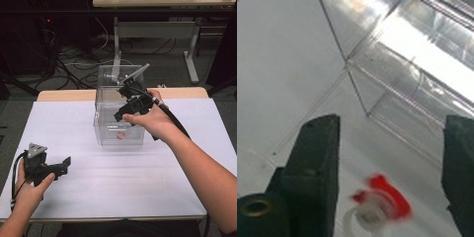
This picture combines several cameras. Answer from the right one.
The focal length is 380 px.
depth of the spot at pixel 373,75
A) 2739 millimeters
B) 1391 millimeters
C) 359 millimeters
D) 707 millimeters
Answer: C) 359 millimeters
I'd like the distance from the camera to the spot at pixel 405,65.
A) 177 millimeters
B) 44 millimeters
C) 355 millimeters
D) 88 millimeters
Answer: C) 355 millimeters
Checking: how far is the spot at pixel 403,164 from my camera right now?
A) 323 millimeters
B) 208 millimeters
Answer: A) 323 millimeters
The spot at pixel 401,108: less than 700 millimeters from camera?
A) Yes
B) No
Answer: A) Yes
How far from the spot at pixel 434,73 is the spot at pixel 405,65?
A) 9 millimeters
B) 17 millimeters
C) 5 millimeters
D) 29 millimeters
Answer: D) 29 millimeters
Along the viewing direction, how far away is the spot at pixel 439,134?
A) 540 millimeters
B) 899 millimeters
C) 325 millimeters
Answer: C) 325 millimeters
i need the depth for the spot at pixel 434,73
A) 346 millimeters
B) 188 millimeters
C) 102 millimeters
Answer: A) 346 millimeters
